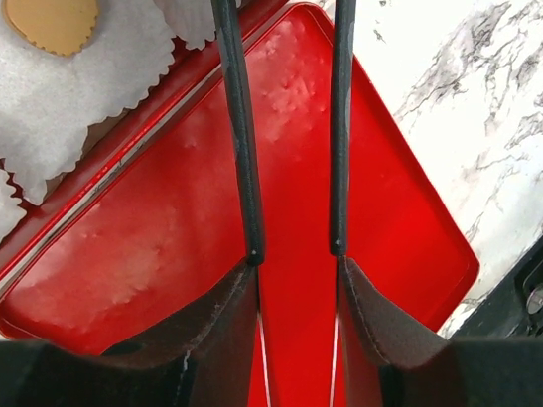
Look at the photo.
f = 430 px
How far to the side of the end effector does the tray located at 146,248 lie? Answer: left by 7.4 centimetres
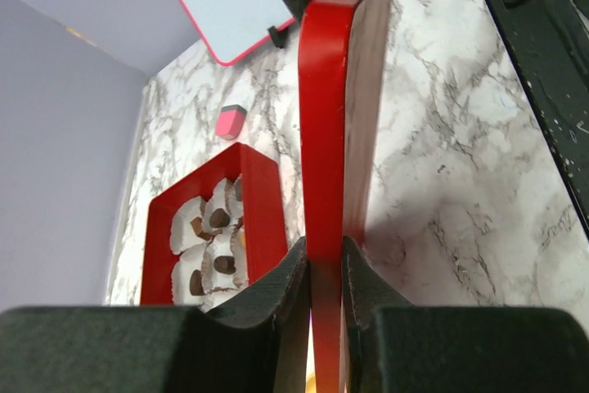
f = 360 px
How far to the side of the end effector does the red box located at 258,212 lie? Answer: left by 9.1 centimetres
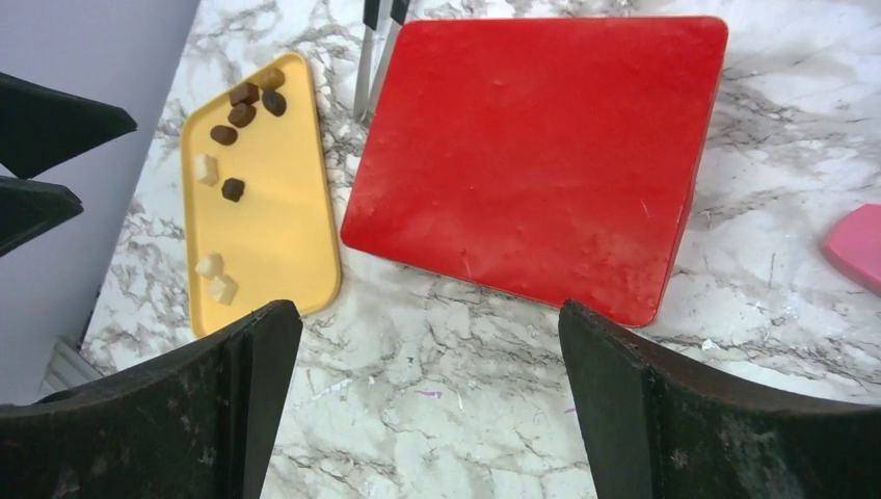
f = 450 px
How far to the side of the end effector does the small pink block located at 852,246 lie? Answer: right by 24.8 centimetres
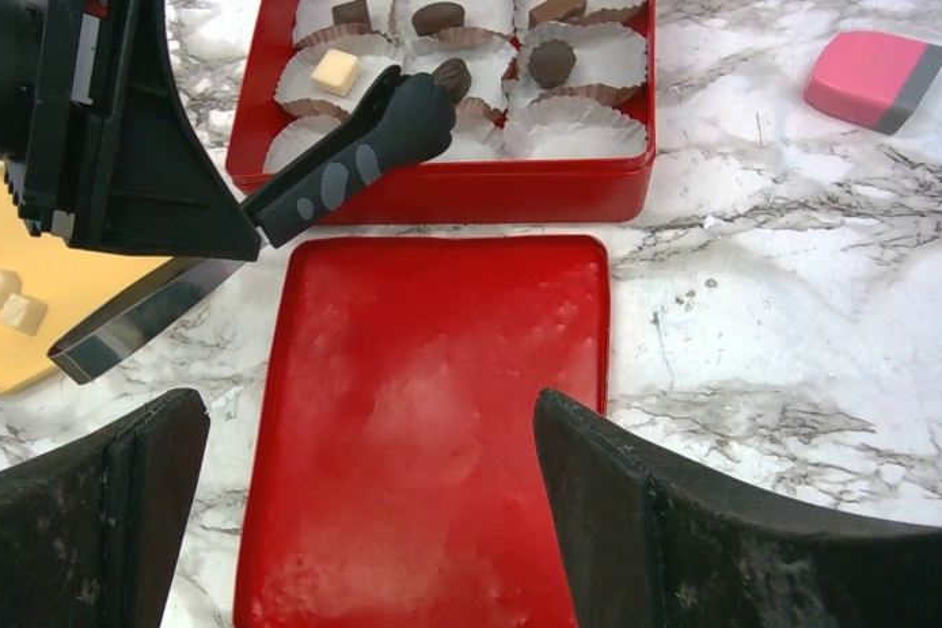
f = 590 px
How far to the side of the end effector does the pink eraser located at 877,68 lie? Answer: right by 26.5 centimetres
